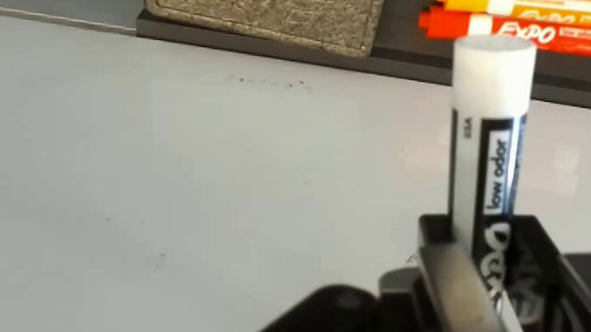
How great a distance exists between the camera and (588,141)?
348mm

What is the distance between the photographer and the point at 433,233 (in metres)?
0.15

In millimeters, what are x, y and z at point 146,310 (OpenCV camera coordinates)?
(-49, 48, 220)

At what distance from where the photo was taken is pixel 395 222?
26.9cm

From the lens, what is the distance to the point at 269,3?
0.35 metres

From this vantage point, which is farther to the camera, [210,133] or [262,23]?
[262,23]

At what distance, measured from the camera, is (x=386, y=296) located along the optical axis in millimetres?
127

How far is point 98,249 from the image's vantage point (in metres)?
0.24

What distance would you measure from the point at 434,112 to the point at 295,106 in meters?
0.08

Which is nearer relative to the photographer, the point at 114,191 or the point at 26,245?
the point at 26,245

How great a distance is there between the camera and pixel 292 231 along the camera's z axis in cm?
25.9

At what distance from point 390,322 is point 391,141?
8.33 inches

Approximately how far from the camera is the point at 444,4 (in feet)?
1.19

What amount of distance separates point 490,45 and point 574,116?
27.0cm

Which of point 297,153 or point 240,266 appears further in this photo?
point 297,153

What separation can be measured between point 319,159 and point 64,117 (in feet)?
0.40

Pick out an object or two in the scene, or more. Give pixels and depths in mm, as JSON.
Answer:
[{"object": "dark tray", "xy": [406, 65], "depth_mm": 377}, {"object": "black label", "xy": [499, 168], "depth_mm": 138}]

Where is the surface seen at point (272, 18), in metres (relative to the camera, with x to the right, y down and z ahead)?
(-0.012, -0.082, 0.359)
